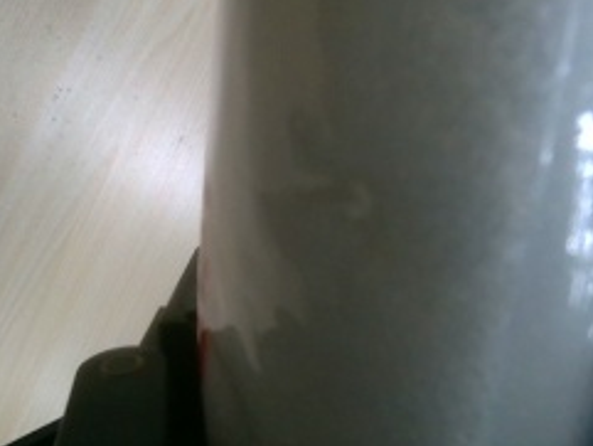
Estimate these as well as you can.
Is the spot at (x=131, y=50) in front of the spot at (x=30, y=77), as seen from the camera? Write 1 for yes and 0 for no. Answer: 0
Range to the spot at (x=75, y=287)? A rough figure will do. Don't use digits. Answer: twelve inches
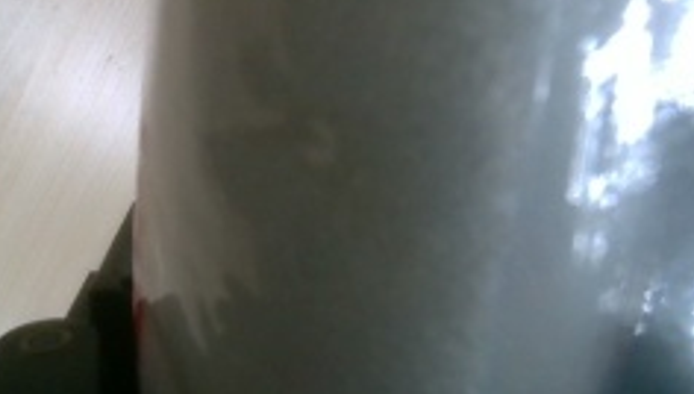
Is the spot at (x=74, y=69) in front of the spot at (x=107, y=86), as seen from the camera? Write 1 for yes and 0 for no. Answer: 1
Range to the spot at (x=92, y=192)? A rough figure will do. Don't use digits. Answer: sixteen inches
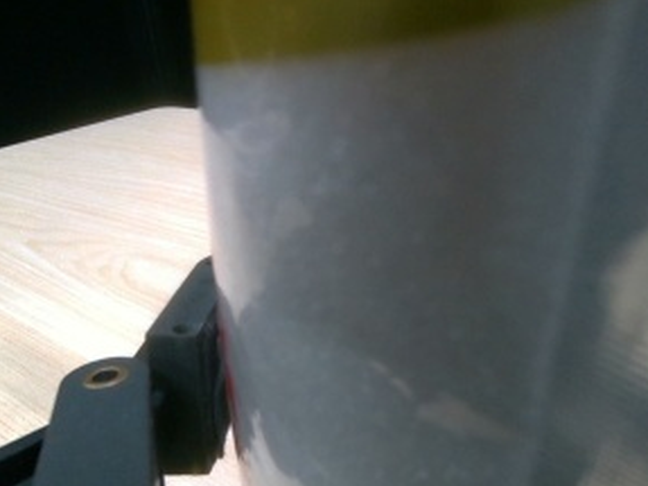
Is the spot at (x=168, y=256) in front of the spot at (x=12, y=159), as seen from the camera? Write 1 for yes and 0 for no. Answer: 1
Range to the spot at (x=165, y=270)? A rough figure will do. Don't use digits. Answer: eleven inches
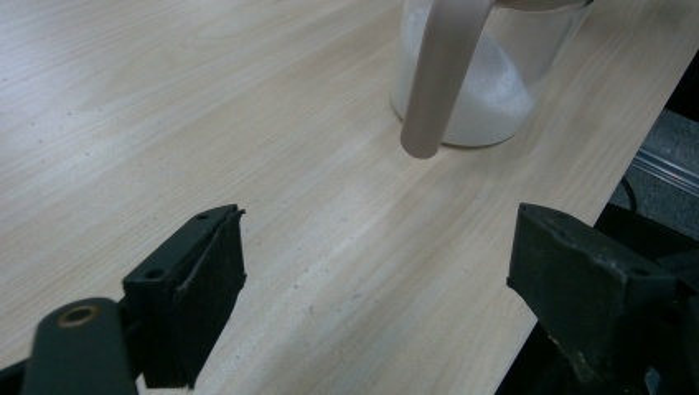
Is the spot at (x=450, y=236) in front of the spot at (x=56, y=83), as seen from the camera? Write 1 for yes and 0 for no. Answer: 1
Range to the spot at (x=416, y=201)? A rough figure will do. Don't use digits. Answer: seven inches
